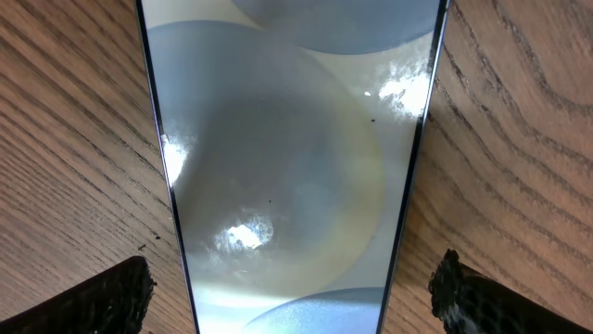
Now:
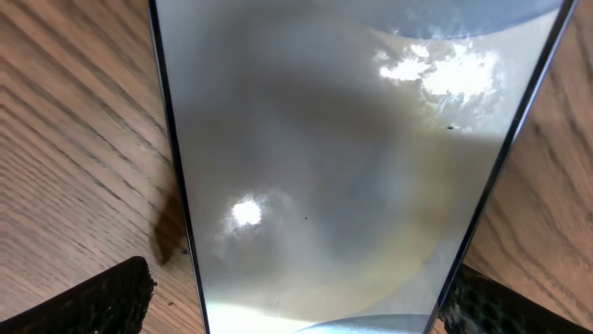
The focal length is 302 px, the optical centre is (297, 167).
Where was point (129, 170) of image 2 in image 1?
[108, 165]
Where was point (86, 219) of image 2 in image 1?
[73, 211]
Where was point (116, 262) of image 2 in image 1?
[101, 252]
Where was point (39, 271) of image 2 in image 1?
[31, 263]
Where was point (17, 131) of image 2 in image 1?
[15, 136]
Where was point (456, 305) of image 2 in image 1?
on the gripper
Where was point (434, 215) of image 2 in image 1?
[362, 193]
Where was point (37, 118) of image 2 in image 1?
[32, 124]
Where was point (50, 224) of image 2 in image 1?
[42, 217]
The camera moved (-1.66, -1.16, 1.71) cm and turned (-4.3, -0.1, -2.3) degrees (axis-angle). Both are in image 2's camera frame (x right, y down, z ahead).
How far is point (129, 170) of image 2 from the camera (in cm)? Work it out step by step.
In image 1: (108, 165)
Lens distortion: small
Without the rotation = (108, 165) rotated by (4.3, 0.1, 2.3) degrees = (109, 135)
Parallax in y = 135 - 170 = -35 px
Pixels from centre = 135 - 167 = -32 px
Depth = (focal length * move down - pixels from centre * move ahead) / parallax = (302 * (-1.16) - (-32) * 1.71) / (-35) = (-350.32 - (-54.72)) / (-35) = -295.6 / (-35) = 8.4 cm
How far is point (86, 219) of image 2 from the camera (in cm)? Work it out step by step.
In image 1: (73, 211)
Lens distortion: small
Without the rotation = (73, 211) rotated by (4.3, 0.1, 2.3) degrees = (74, 179)
Parallax in y = 179 - 219 = -40 px
Pixels from centre = 179 - 167 = 12 px
Depth = (focal length * move down - pixels from centre * move ahead) / parallax = (302 * (-1.16) - 12 * 1.71) / (-40) = (-350.32 - 20.52) / (-40) = -370.84 / (-40) = 9.3 cm
